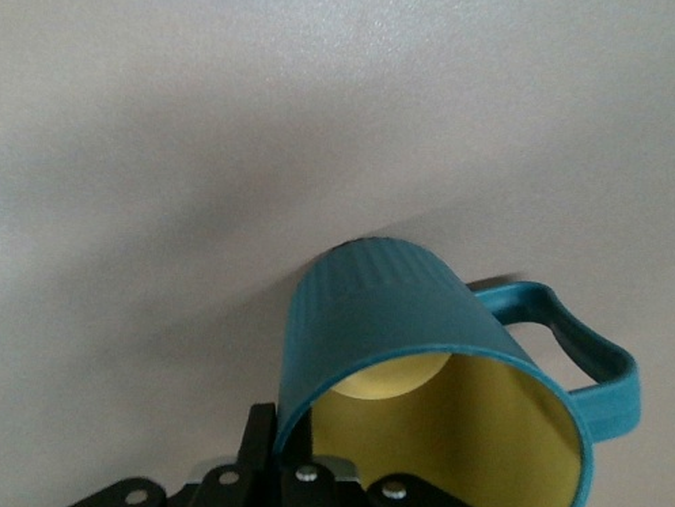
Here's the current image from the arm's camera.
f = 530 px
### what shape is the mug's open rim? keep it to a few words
Round, like a circle

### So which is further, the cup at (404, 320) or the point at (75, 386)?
The point at (75, 386)

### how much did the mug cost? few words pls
Can't tell from the photo

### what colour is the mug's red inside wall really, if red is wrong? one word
Yellow

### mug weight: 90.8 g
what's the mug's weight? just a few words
90.8 g

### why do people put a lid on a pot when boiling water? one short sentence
It traps heat so the water boils faster.

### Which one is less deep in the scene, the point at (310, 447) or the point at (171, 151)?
The point at (310, 447)

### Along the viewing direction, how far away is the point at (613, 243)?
Around 22.9 centimeters

